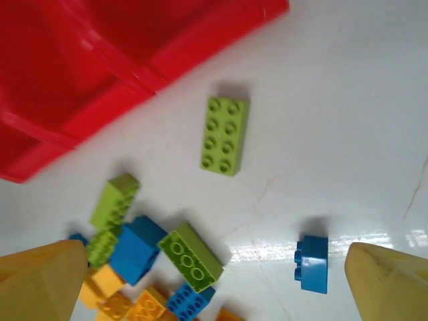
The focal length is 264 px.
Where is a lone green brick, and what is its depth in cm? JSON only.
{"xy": [225, 136], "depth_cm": 21.6}
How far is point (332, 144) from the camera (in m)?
0.202
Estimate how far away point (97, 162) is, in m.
0.309
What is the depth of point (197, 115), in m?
0.243
